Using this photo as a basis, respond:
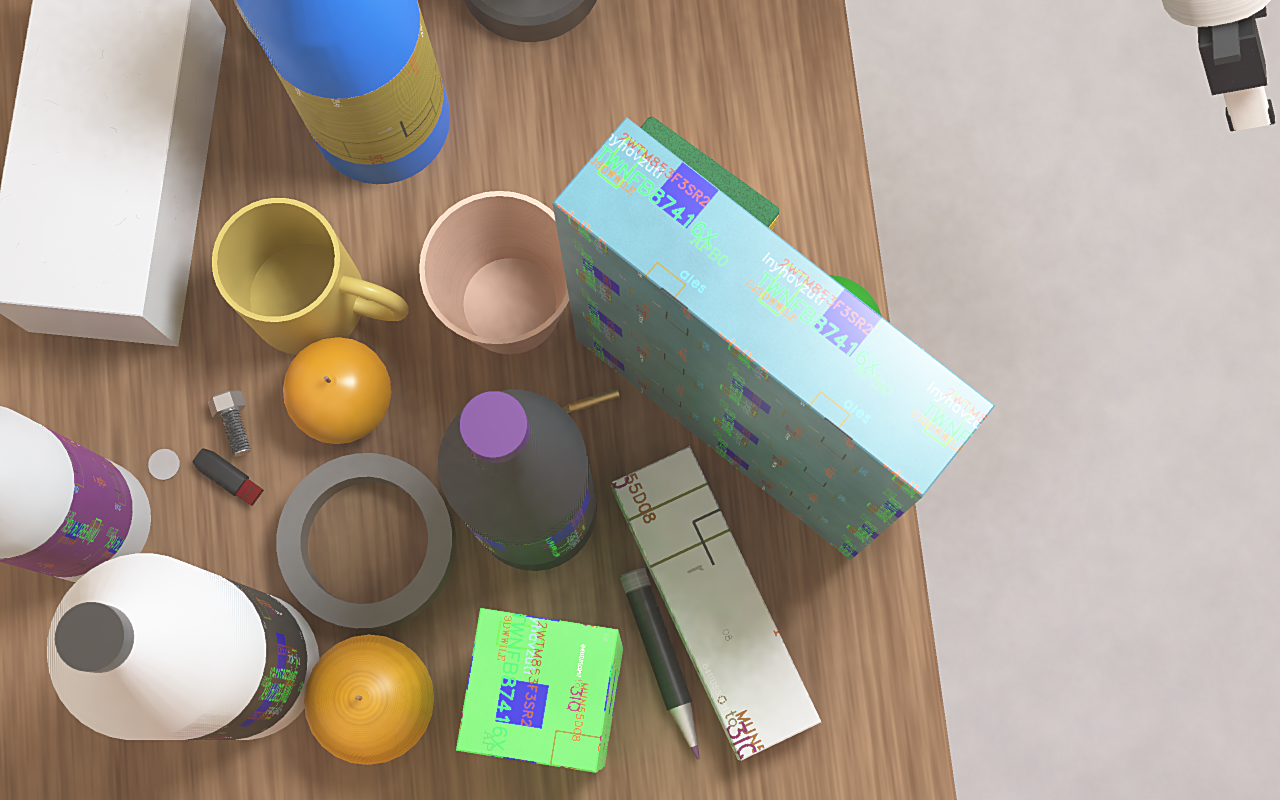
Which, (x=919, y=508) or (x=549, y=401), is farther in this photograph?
(x=919, y=508)

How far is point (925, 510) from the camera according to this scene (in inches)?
71.43

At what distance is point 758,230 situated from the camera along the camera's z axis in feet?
2.73

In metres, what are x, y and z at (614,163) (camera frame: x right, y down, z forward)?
(-0.012, -0.109, 0.838)

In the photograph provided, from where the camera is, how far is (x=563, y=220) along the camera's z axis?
2.791 ft

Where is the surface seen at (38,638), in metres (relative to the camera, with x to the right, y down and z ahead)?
(-0.362, 0.144, 1.090)

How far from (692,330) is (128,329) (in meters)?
0.40

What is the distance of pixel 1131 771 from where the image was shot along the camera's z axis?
5.795ft

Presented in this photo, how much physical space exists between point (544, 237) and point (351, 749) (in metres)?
0.32

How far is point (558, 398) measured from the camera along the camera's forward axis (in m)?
1.12

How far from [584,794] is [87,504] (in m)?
0.33

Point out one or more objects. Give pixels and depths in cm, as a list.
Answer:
- bolt (231, 419): 110.0 cm
- cup (496, 271): 112.7 cm

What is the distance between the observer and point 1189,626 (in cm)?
179.2

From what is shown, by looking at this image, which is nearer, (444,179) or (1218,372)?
(444,179)

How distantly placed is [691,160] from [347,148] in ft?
0.68

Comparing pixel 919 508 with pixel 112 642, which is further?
pixel 919 508

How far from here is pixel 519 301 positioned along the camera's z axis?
1.12 m

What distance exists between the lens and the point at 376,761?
3.391 feet
